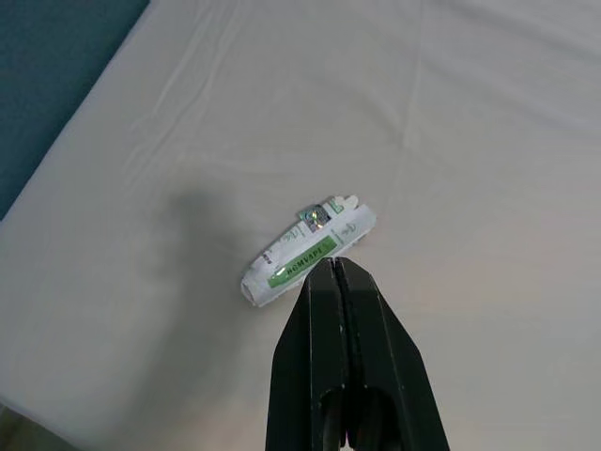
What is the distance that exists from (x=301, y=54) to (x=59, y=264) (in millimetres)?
333

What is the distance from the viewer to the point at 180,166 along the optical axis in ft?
1.264

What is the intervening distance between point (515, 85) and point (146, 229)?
39.5 cm

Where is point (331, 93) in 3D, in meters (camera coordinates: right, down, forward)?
(0.033, -0.136, 0.405)

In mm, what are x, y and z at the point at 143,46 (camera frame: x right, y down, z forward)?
(-192, -212, 461)

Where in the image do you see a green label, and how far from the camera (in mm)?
(309,254), 319 mm

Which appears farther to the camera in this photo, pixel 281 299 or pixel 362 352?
pixel 281 299

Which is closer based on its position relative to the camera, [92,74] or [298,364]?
[298,364]

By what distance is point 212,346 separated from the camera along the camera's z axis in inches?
12.33

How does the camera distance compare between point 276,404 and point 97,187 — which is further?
point 97,187

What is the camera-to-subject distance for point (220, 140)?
15.50 inches

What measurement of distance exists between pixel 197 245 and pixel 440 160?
0.790 feet

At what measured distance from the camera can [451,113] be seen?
38.1 cm

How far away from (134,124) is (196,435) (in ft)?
1.026

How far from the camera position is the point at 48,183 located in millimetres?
390

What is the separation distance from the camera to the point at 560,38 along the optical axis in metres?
0.407

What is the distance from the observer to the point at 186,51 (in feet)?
1.484

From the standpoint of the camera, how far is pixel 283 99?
1.341ft
